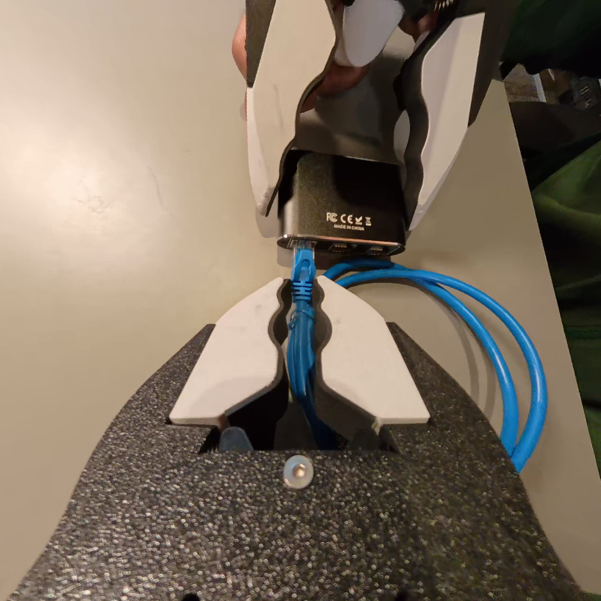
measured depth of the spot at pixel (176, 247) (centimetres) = 15.2
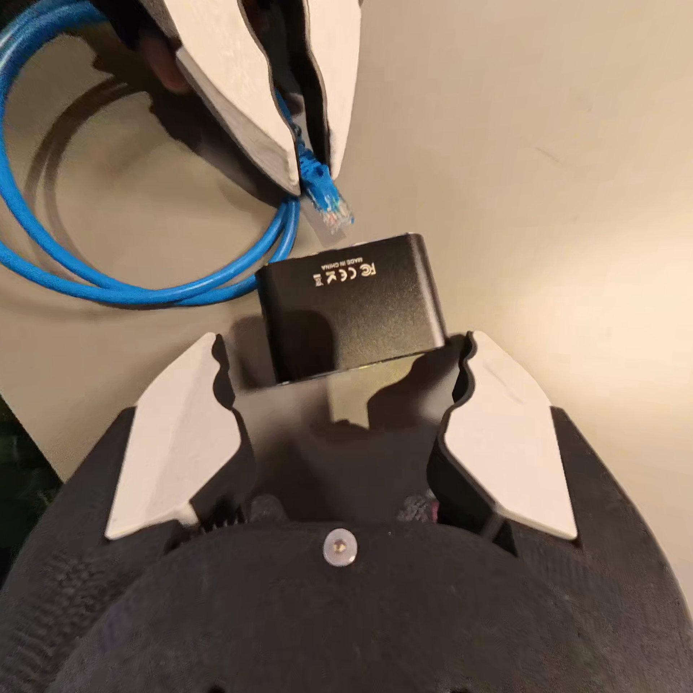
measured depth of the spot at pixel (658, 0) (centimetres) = 15.6
